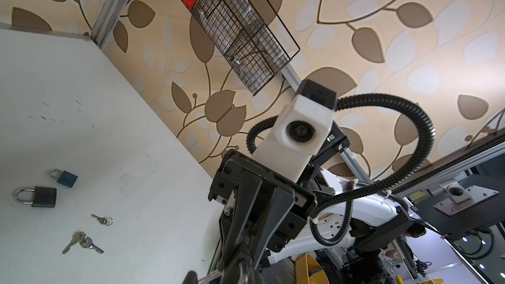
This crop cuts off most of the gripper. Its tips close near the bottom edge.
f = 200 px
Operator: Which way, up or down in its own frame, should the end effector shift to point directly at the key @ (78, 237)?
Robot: To aim directly at the key @ (78, 237), the end effector must shift, in its own frame, down.
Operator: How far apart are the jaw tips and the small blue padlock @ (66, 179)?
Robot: It measures 16 in.
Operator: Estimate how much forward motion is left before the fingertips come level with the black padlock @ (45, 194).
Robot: Roughly 9 in ahead of the tips.
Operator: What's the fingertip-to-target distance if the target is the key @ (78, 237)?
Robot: Distance is 14 in.
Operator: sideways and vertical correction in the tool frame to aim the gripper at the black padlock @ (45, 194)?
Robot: To center the black padlock @ (45, 194) on the tool axis, the gripper moves 12 in to the left and 4 in down.
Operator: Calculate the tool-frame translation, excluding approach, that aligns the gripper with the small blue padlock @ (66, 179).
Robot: Move the gripper 11 in to the left and 4 in down.
